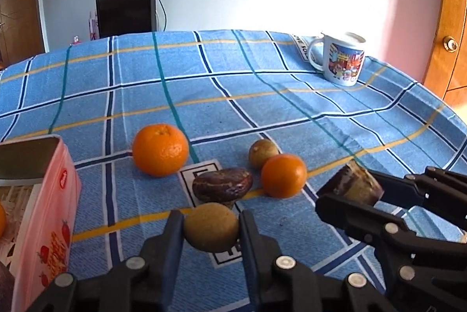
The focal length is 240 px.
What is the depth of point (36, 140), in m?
0.153
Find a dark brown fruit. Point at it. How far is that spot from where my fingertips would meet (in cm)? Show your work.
Where the fingertips would meet: at (210, 219), depth ≈ 13.1 cm
Dark brown fruit: at (222, 185), depth ≈ 15.4 cm
Ahead = object depth - fingertip depth = 15.4 - 13.1 = 2.3 cm
Right of the fingertips ≈ 0.8 cm
Down from the fingertips ≈ -1.6 cm
Distance = sqrt(ahead^2 + right^2 + down^2) = sqrt(2.3^2 + 0.8^2 + (-1.6)^2) = 2.9 cm
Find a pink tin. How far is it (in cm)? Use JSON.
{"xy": [51, 199], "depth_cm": 12.3}
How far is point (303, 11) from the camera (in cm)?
96.5
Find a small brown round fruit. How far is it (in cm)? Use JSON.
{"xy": [211, 228], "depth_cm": 10.5}
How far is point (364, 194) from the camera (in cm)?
11.1
